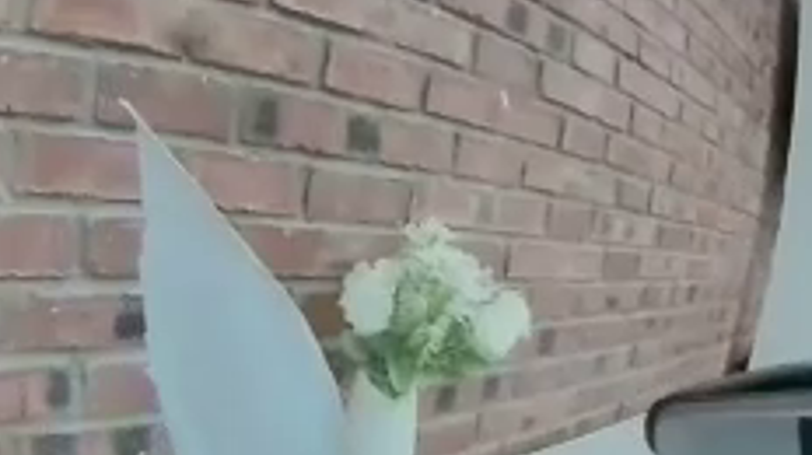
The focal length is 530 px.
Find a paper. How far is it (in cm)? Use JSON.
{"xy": [250, 397], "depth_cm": 12.6}
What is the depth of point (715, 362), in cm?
129.1
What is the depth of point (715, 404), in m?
0.170
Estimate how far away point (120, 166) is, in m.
0.377
